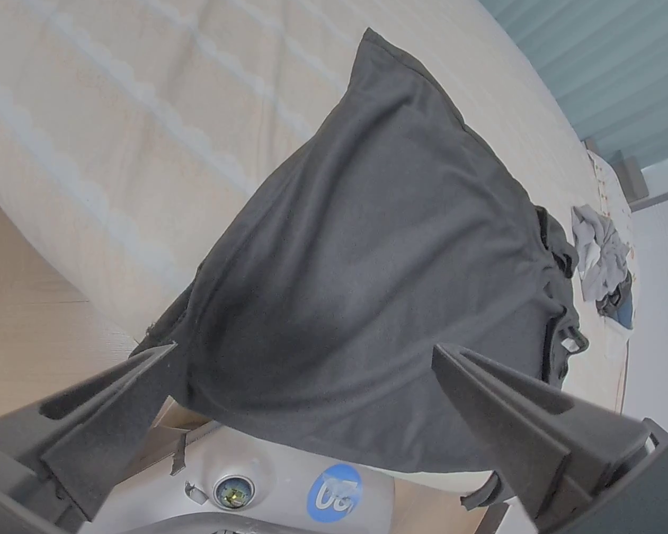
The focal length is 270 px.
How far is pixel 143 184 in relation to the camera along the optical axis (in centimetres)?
13.7

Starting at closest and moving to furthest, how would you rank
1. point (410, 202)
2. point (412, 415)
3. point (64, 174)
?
point (64, 174), point (412, 415), point (410, 202)

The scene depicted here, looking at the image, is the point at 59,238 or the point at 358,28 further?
the point at 358,28

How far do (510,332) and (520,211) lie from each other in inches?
6.91

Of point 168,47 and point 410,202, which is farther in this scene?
point 410,202

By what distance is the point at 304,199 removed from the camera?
0.188m

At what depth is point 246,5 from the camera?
0.600ft

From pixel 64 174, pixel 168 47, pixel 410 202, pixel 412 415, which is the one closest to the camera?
pixel 64 174

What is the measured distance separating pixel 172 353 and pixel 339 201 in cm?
15.3

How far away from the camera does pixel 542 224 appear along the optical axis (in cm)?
39.8

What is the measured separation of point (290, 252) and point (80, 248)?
13.2 centimetres

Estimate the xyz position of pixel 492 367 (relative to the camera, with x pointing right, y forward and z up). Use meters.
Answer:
(0.048, 0.078, -0.032)

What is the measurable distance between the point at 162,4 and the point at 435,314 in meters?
0.369

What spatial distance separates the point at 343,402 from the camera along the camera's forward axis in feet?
0.611

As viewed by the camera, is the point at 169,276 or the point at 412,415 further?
the point at 412,415

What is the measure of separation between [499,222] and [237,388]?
1.131ft

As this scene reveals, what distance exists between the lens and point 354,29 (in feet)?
0.837

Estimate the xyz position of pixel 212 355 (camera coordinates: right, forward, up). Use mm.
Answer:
(-71, 153, -55)

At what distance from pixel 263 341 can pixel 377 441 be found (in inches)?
4.93

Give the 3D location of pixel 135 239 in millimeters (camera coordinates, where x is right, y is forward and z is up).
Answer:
(-115, 135, 12)

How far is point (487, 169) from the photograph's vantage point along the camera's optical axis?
1.074 feet

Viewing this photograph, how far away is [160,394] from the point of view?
8.0 cm

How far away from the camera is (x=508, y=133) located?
0.429 m
